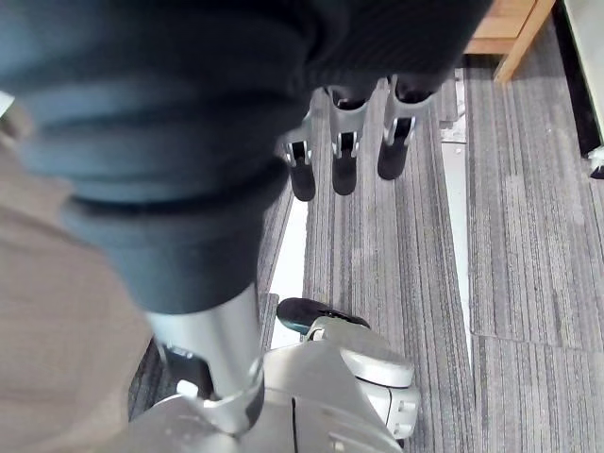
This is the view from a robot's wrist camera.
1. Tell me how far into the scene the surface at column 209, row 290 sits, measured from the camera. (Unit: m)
0.066
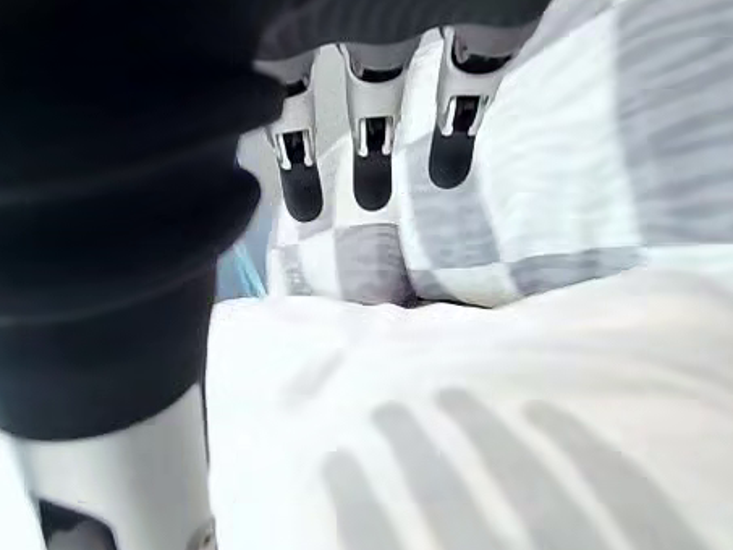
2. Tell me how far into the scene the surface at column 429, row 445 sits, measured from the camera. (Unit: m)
0.236
